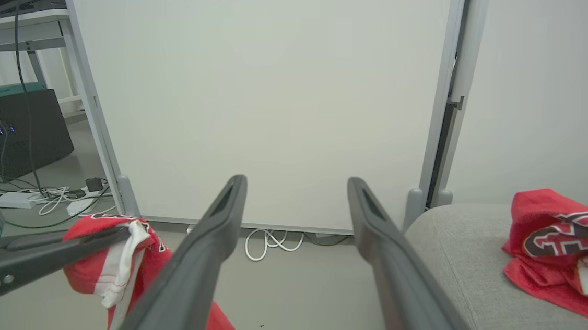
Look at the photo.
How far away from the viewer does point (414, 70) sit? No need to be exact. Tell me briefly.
It's 24 inches away.
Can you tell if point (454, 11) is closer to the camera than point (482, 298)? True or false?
False
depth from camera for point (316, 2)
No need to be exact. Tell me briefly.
23 inches, roughly.
